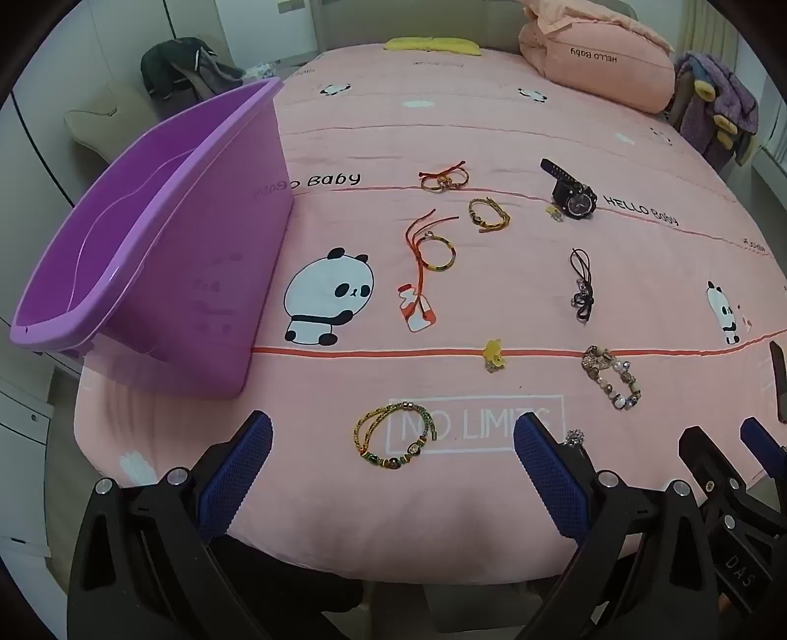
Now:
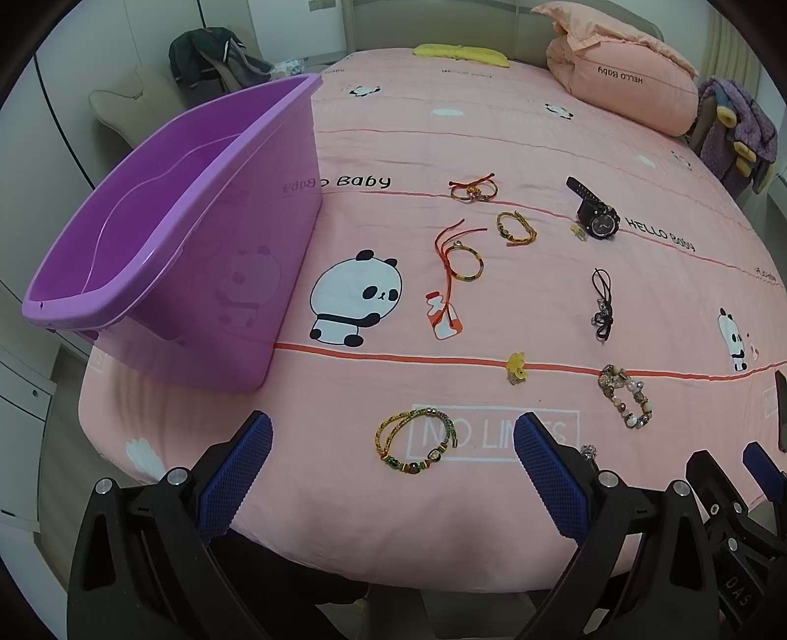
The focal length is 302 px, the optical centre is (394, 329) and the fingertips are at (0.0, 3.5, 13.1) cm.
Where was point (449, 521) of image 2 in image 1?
[433, 516]
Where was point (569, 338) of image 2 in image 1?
[548, 321]
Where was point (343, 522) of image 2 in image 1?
[327, 521]
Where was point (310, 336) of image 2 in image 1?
[285, 338]
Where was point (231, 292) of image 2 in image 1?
[208, 300]
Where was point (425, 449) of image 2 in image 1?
[405, 443]
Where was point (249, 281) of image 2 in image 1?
[223, 289]
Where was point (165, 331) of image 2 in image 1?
[139, 343]
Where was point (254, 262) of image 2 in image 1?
[227, 269]
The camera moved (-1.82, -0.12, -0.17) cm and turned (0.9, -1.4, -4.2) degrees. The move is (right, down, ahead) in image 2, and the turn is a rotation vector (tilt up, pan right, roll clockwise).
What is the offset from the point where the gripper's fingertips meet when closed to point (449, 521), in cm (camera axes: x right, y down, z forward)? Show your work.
Same point in image 1: (433, 516)
Lens distortion: too large to triangulate
Estimated depth ≈ 20.1 cm
Right of the camera ≈ 4.4 cm
Down from the camera ≈ 15.2 cm
Offset = (right, down, depth) − fingertips = (4.4, 15.2, 20.1) − (0.0, 3.5, 13.1) = (4.4, 11.7, 7.0) cm
Between the fingers? no
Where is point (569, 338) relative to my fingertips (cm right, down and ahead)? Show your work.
Same point in image 1: (548, 321)
Lens distortion: too large to triangulate
Estimated depth ≈ 26.9 cm
Right of the camera ≈ 17.7 cm
Down from the camera ≈ 0.9 cm
Offset = (right, down, depth) − fingertips = (17.7, 0.9, 26.9) − (0.0, 3.5, 13.1) = (17.7, -2.6, 13.8) cm
Between the fingers? no
